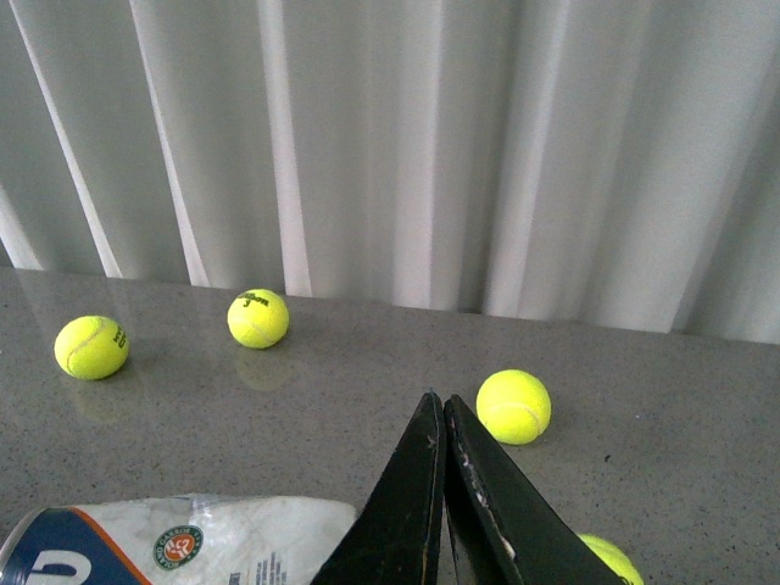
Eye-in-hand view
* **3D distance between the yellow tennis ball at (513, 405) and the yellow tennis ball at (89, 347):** 0.425 meters
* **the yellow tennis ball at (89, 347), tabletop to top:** 0.063 meters
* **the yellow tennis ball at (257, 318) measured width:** 0.067 meters
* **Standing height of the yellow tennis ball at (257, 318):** 0.067 meters
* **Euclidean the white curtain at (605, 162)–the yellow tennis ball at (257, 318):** 0.440 meters
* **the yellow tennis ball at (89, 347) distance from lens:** 0.493 meters
